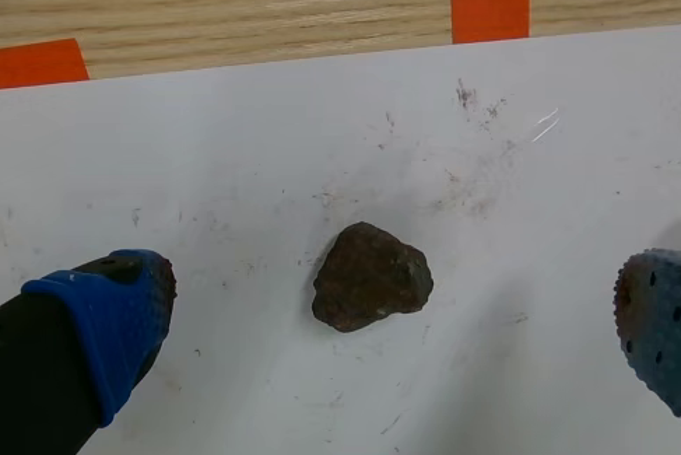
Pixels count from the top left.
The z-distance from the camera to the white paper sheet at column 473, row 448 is 17 cm.
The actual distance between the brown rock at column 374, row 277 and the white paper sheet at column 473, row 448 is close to 7 cm.
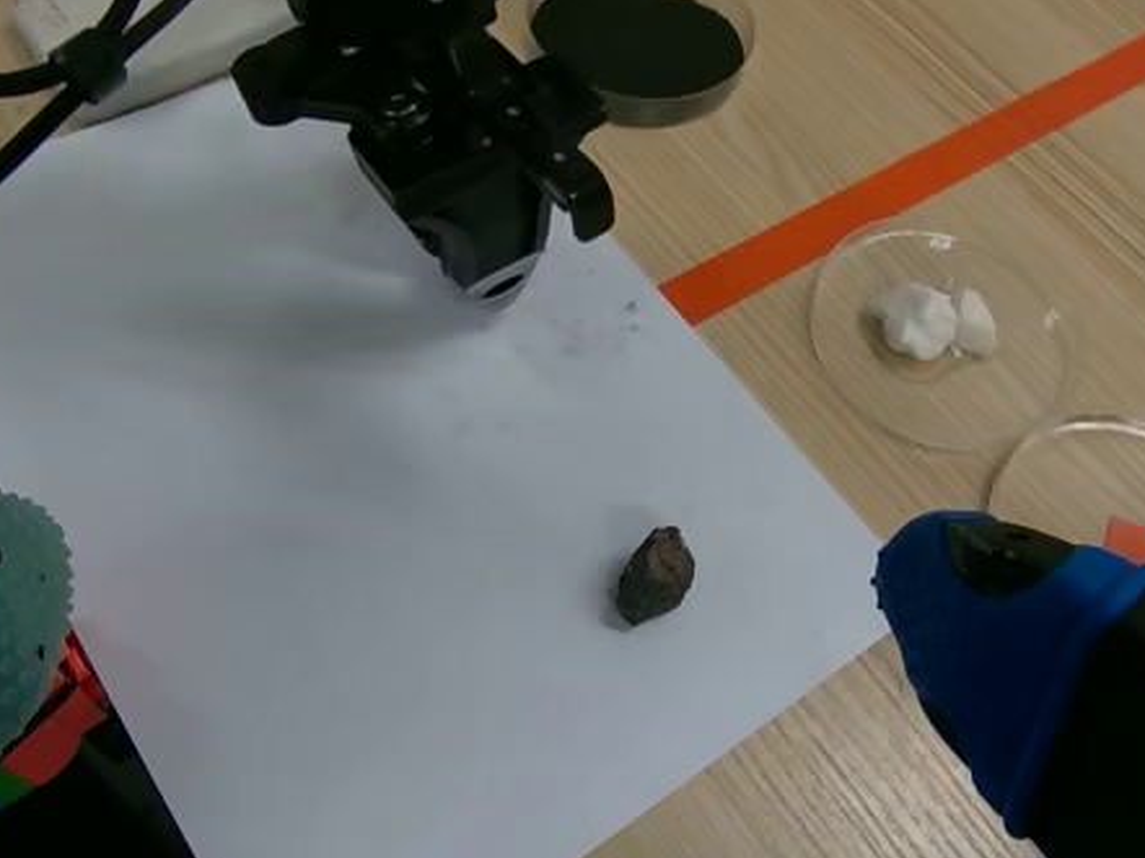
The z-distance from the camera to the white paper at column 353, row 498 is 31 cm.
